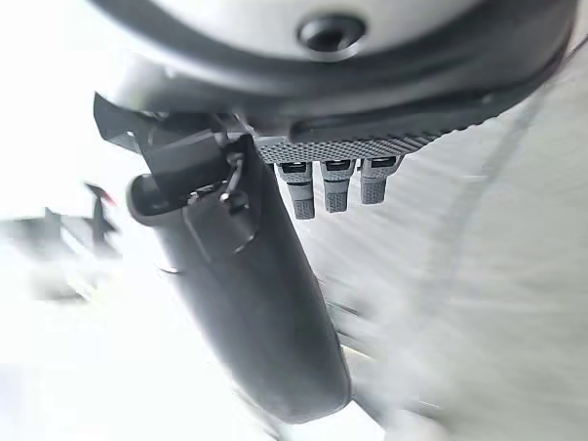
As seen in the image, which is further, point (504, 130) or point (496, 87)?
point (504, 130)

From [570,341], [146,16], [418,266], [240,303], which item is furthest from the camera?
[418,266]

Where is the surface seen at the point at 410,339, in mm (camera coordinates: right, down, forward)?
(265, 272, 666)

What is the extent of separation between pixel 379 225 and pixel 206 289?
709 millimetres

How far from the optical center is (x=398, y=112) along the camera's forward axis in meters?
0.055

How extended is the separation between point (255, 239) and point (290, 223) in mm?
13

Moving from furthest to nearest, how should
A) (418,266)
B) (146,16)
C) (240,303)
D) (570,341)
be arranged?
1. (418,266)
2. (570,341)
3. (240,303)
4. (146,16)

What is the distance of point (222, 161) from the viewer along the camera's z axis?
2.40 inches

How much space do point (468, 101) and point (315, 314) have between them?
0.197 feet

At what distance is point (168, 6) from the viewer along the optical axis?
1.73 inches

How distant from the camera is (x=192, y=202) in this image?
0.198ft

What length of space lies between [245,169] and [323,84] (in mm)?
23

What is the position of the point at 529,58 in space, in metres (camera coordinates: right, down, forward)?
(0.040, -0.027, 0.051)

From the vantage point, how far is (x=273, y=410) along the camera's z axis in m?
0.087

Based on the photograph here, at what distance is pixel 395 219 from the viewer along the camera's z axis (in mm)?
707

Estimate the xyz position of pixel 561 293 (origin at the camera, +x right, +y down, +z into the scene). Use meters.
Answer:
(0.441, 0.120, 0.484)

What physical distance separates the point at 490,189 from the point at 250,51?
2.123 ft

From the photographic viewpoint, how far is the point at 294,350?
0.256 ft

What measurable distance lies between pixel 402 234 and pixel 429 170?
15.4 cm

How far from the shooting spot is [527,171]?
0.531 m

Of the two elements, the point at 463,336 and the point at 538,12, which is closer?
the point at 538,12

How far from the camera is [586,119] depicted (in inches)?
18.84

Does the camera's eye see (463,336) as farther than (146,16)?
Yes
